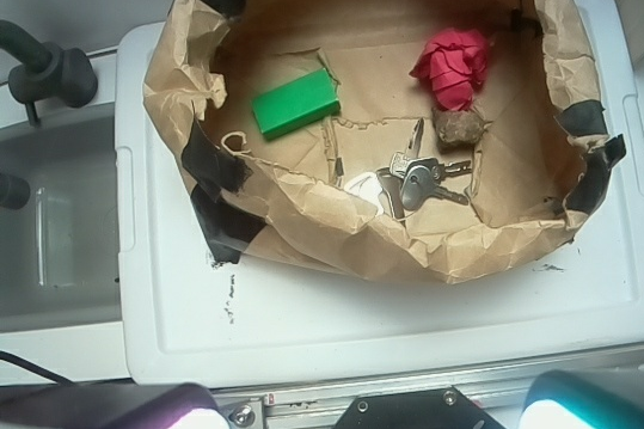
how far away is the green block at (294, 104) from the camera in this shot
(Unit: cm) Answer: 28.8 centimeters
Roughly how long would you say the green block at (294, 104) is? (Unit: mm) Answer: 61 millimeters
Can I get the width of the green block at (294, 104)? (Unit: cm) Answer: 3.3 centimeters
